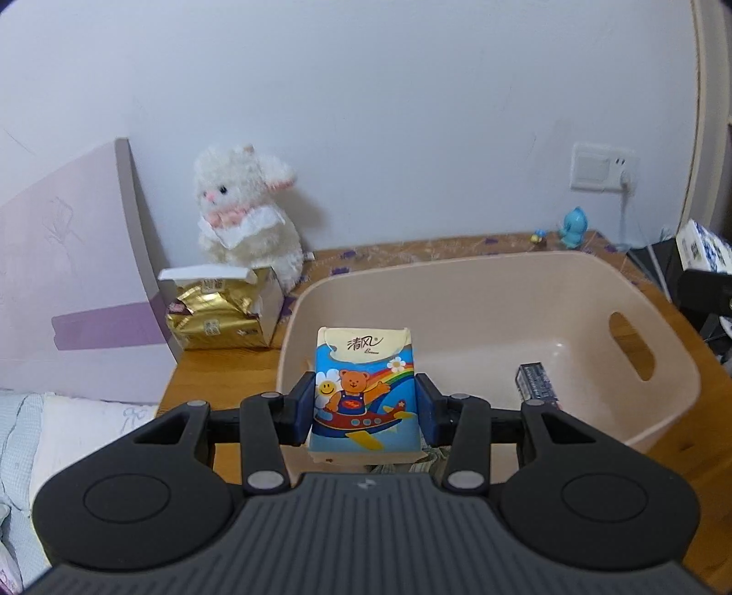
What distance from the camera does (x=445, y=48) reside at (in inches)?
16.18

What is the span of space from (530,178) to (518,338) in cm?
34.4

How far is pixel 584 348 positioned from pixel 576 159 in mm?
397

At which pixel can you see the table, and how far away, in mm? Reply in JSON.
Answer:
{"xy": [215, 380], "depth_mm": 374}

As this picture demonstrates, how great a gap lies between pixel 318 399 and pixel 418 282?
0.657ft

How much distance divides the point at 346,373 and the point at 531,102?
0.560 metres

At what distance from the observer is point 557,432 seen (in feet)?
0.263

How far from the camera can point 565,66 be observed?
0.413 m

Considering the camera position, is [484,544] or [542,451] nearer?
[484,544]

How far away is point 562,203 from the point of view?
568mm

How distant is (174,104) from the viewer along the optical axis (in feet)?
1.403

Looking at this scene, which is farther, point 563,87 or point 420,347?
point 563,87

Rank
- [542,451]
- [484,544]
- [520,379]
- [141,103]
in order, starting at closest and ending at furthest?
1. [484,544]
2. [542,451]
3. [520,379]
4. [141,103]

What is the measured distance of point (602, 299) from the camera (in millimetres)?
289

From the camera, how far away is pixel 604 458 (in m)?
0.057

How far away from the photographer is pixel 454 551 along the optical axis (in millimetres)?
41

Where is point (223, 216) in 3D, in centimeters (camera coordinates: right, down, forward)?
(-19.9, -11.4, 43.7)

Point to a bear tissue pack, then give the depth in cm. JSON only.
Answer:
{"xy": [365, 394], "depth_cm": 13.5}

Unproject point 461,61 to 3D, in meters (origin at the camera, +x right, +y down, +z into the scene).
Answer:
(0.146, -0.367, 0.424)

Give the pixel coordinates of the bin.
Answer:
(664, 408)
